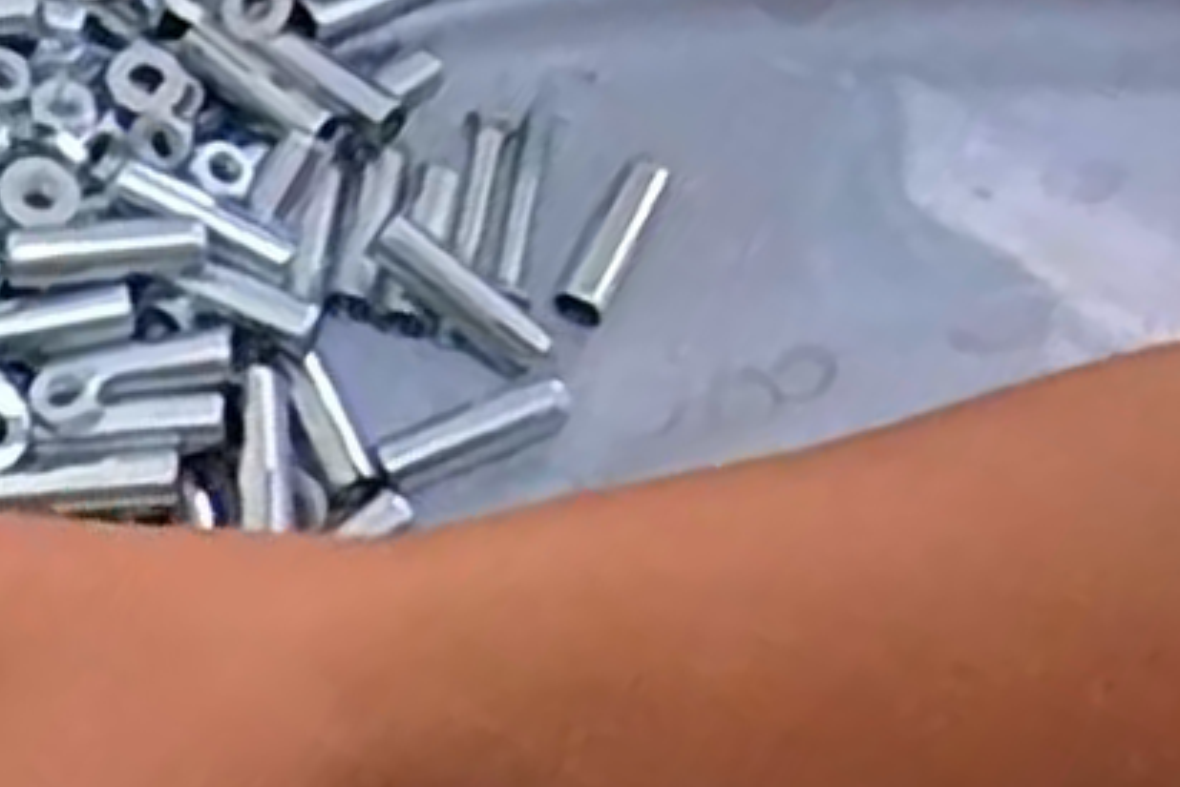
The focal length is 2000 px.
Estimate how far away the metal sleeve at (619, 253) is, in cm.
42.7
